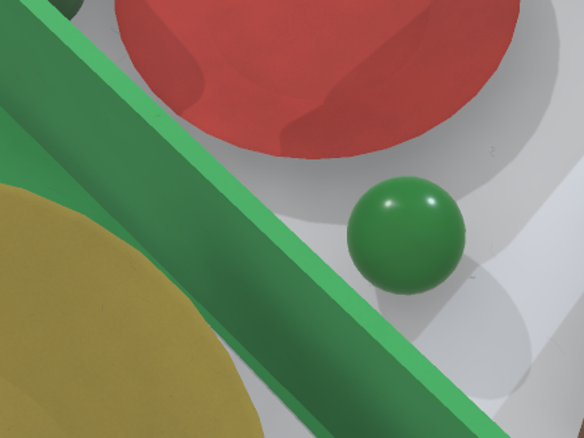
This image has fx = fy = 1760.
The spot at (106, 407) further away than the ball @ (406, 235)? Return a boolean.

False

Estimate how far from the lens the spot at (225, 352) is. Report lengths in centimeters.

51.3 cm

I need to know: is the spot at (275, 327) over 100 cm from the camera? Return a boolean.

False

